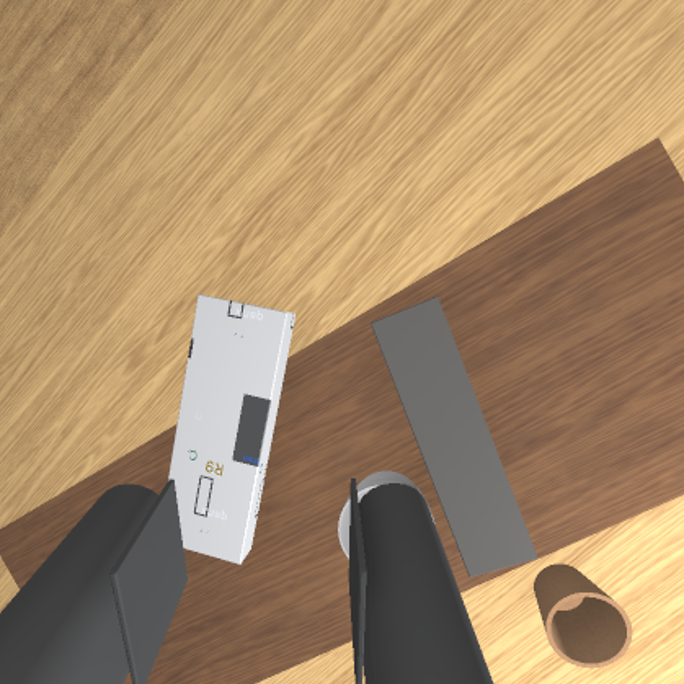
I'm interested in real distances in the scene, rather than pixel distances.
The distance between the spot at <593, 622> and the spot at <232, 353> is 13.0 inches.
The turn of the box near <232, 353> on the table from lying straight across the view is 78°.
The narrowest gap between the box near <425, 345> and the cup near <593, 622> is 1.7 inches.
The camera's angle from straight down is 7°.
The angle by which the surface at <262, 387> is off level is 0°.
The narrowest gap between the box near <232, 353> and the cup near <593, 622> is 8.7 inches.
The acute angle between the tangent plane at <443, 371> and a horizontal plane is 0°.
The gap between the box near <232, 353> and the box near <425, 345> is 2.5 inches.
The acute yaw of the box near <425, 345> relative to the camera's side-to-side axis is 68°.
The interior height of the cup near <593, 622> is 1.8 inches.
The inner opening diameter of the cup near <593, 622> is 1.8 inches.
